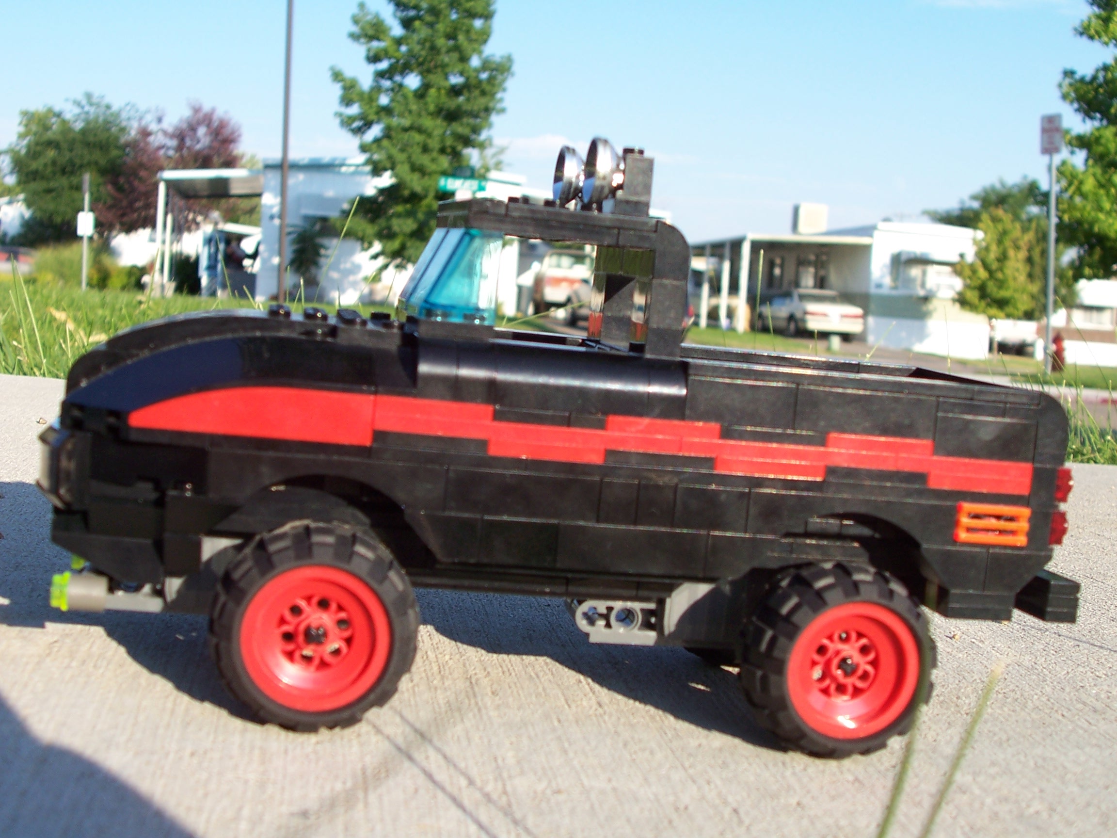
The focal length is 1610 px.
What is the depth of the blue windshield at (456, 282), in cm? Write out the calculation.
Endpoints: (399, 296), (496, 296)
Physical size ≈ 2.1 cm
Size in the image = 496 − 399 = 97 px
Depth = focal length × physical size / size in the image = 1610 × 2.1 / 97 = 34.9 cm
